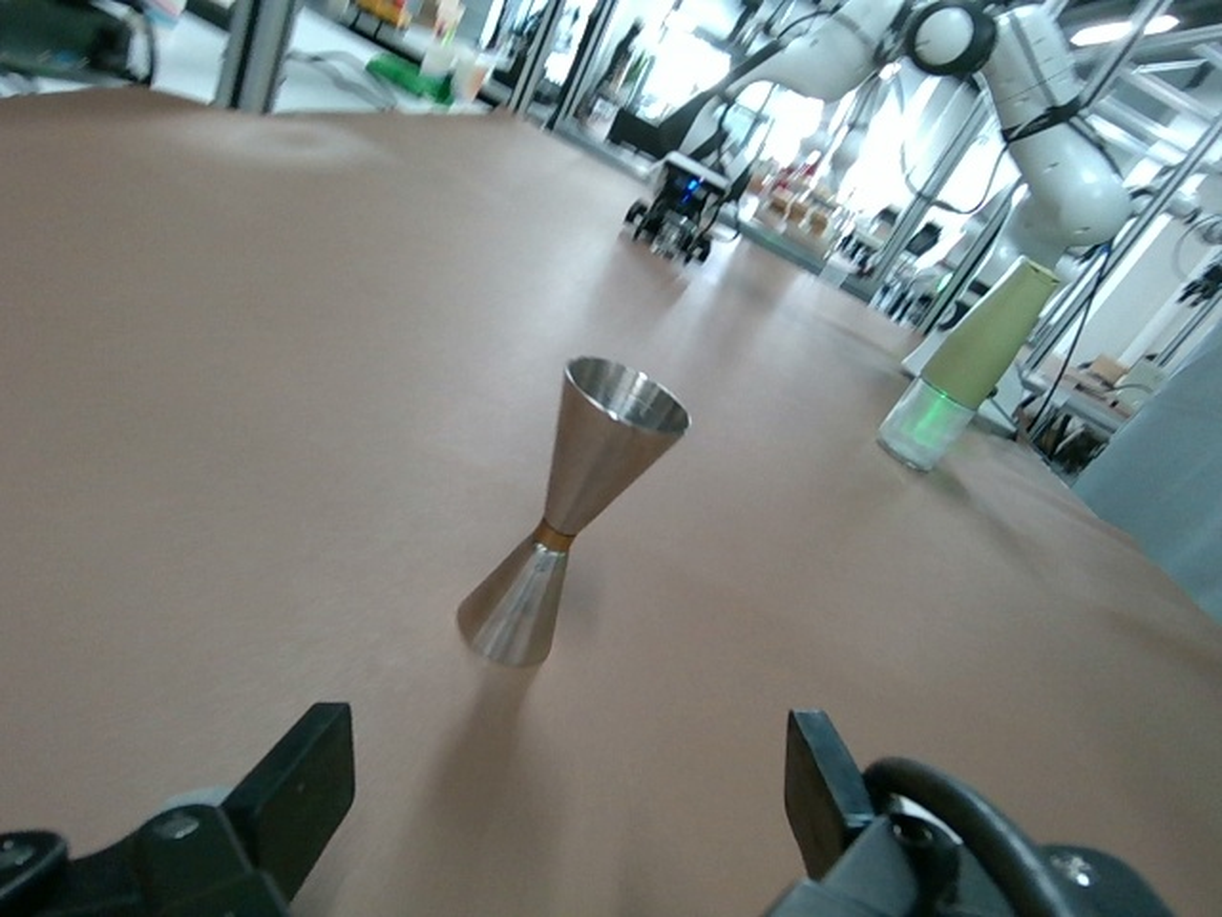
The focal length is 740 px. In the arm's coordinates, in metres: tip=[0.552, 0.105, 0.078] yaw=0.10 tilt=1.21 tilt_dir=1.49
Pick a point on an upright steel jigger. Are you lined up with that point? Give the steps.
Upright steel jigger: pixel (568, 509)
Going straight down, the gripper lands: below the picture
Error right in the picture ≈ -0.003 m
Error up in the picture ≈ 0.114 m
Picture right, in the arm's axes = (cos(yaw), sin(yaw)) = (cos(0.10), sin(0.10)) = (0.995, 0.100)
Picture up, in the arm's axes = (-sin(yaw), cos(yaw)) = (-0.100, 0.995)
Move = error right × picture right + error up × picture up = -0.003 × (0.995, 0.100) + 0.114 × (-0.100, 0.995) = (-0.014, 0.113) m
Goal = tip + move = (0.552, 0.105) + (-0.014, 0.113) = (0.538, 0.218) m
Distance to move = √((-0.014)² + 0.113²) = 0.114 m
Lined up (within 0.02 m)? 0.114 ≥ 0.02, so no
